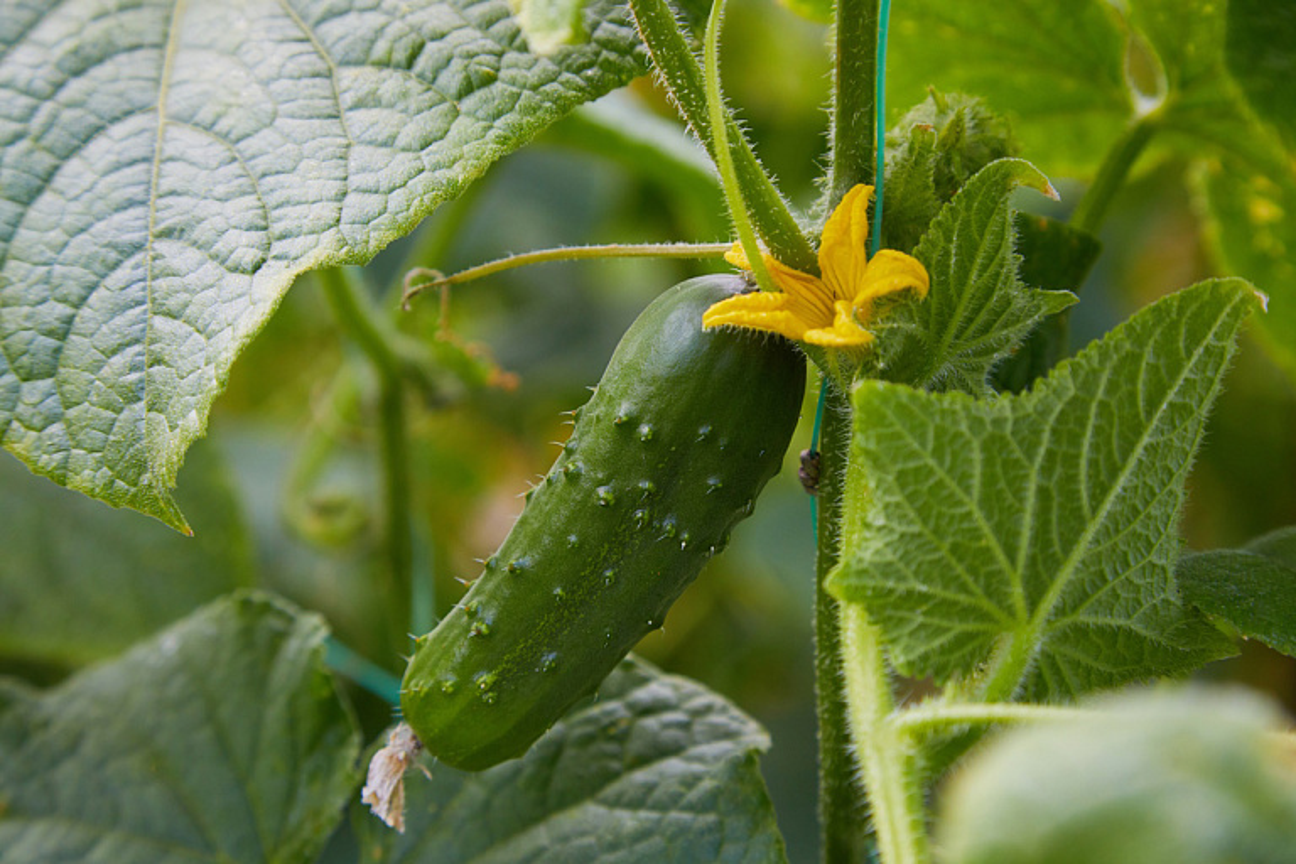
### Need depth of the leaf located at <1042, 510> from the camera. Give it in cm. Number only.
28.9

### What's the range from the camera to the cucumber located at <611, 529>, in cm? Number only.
31.6

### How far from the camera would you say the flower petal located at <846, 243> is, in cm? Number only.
31.2

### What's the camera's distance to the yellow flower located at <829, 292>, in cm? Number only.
31.7

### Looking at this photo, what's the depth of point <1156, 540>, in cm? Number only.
29.8

